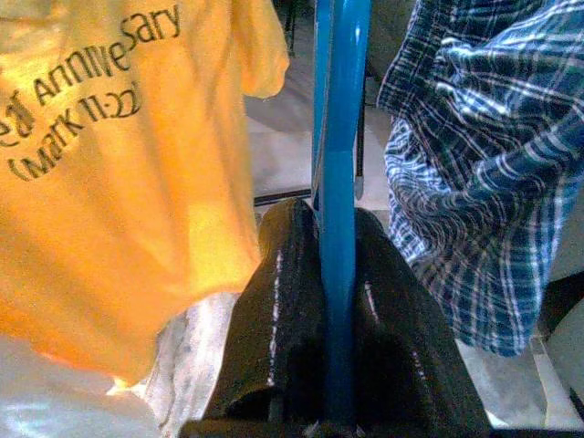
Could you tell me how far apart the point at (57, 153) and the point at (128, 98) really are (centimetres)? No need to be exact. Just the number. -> 7
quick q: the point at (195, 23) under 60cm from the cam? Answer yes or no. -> yes
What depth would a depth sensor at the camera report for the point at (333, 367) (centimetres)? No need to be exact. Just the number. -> 6
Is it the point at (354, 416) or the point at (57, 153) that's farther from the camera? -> point at (57, 153)
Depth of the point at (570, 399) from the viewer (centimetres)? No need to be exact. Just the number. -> 75
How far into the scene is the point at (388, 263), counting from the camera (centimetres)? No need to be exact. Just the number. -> 7
